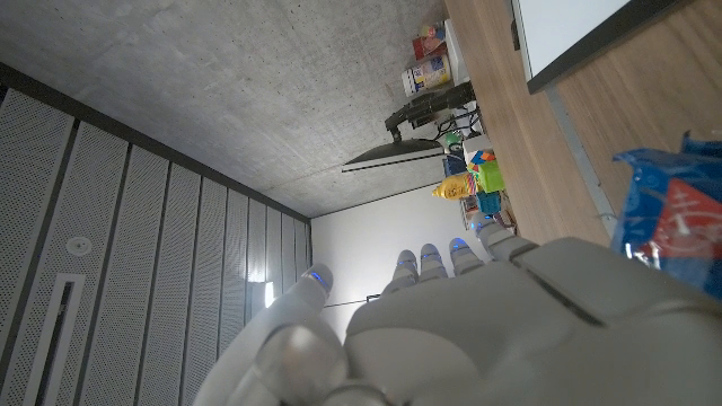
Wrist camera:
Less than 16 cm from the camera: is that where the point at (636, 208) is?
Yep
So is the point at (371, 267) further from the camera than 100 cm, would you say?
Yep
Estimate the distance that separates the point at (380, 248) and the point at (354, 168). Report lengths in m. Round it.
Roughly 1.53 m.
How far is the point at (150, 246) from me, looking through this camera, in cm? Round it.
Looks like 127 cm.
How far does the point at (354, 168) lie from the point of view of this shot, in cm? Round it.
It's about 93 cm away.
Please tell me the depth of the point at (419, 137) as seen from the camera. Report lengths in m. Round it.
Close to 1.73 m.
